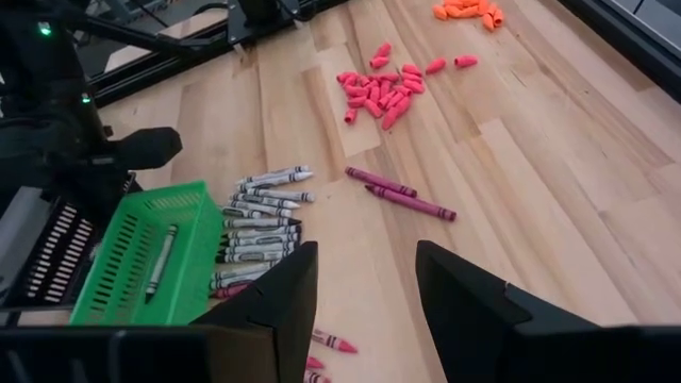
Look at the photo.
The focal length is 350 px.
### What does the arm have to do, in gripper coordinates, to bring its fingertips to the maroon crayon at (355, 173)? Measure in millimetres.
right 8 millimetres, down 51 millimetres and forward 247 millimetres

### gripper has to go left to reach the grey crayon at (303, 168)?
yes

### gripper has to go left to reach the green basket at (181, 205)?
yes

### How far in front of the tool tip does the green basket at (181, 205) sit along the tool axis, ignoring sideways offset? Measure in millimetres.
about 249 millimetres

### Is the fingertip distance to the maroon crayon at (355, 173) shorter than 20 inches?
yes

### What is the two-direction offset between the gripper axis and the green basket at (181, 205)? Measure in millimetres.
left 180 millimetres and down 88 millimetres

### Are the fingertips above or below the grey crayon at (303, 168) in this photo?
below

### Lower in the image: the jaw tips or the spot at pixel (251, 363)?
the spot at pixel (251, 363)

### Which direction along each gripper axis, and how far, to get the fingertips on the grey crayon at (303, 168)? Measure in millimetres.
left 48 millimetres, down 53 millimetres and forward 274 millimetres

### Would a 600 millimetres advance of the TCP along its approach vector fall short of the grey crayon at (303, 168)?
no

